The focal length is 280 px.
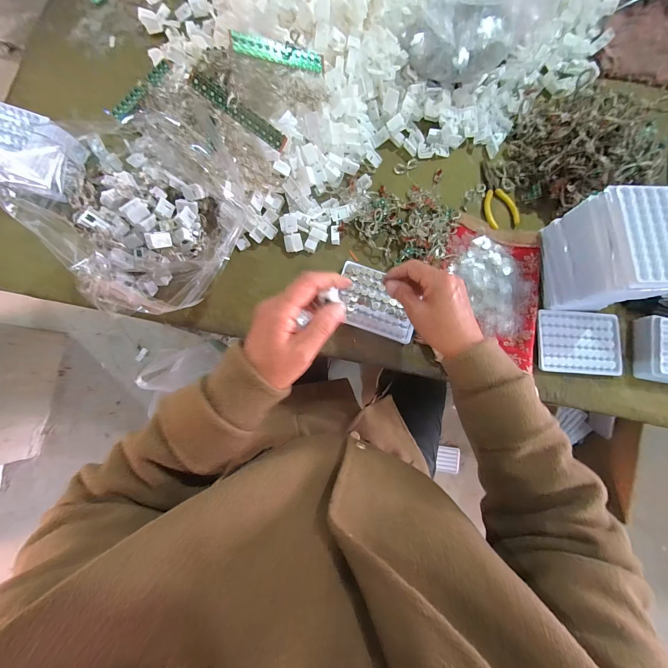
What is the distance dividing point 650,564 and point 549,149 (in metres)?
1.631

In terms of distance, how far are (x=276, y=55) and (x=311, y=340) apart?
38.7cm

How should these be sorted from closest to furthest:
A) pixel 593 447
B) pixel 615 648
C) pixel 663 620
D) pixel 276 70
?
pixel 615 648 → pixel 276 70 → pixel 593 447 → pixel 663 620

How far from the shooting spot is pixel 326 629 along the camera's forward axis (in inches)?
6.01

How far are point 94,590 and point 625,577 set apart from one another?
1.193 feet

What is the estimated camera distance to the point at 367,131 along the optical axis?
45.4cm

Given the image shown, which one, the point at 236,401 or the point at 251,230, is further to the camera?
the point at 251,230

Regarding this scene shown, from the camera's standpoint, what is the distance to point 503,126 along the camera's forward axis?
1.601 ft

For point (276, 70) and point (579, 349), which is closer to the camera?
point (276, 70)

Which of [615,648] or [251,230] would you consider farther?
[251,230]

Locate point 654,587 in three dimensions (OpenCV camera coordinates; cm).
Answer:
(124.2, 98.1, 109.1)

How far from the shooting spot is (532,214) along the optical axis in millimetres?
476

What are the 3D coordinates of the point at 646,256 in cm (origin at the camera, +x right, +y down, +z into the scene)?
(35.7, -8.9, 32.2)

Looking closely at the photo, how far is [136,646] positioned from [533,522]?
312 millimetres

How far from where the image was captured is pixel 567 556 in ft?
0.759

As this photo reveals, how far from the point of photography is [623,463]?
0.872 m

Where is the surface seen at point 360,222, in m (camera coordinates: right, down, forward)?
(0.042, -0.176, 0.443)

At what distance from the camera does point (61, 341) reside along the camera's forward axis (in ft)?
3.337

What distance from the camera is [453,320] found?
28.8cm

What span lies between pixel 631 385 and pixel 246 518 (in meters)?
0.574

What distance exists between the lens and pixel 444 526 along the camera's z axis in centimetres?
23.8

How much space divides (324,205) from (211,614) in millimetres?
470

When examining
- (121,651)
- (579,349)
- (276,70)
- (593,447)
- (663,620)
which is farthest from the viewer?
(663,620)
